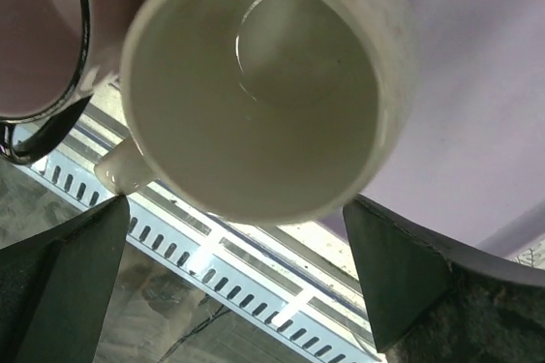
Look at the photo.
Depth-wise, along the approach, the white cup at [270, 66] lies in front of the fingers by 0.061 meters.
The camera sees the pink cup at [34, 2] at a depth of 0.171 meters.
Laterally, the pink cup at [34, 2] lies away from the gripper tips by 0.093 meters to the left.
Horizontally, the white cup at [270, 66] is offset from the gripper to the right.
